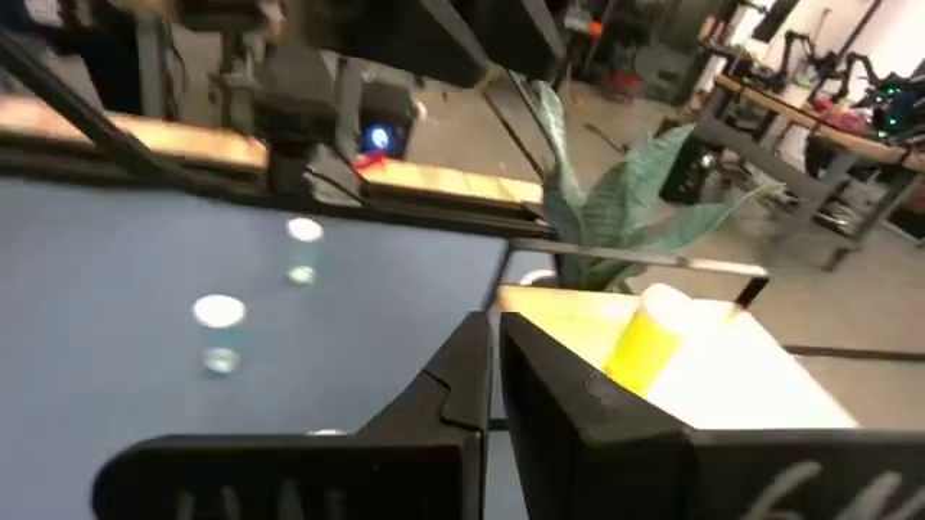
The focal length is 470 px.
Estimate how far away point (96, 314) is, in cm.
36.8
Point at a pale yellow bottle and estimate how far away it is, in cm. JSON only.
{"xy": [651, 340], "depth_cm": 20.5}
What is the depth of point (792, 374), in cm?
29.1
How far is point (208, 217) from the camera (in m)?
0.502
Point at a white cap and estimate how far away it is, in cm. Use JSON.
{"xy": [220, 311], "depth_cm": 32.8}
